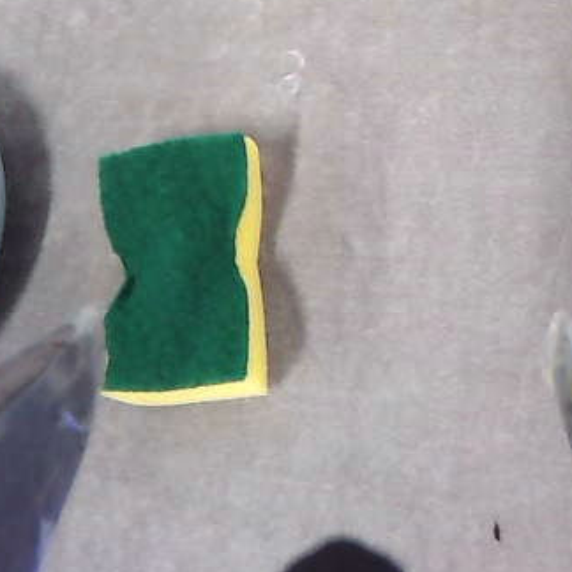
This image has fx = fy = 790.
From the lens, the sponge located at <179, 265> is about 12.0 inches away.
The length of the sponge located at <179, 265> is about 4.0 inches.
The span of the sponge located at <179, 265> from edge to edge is 2.1 inches.
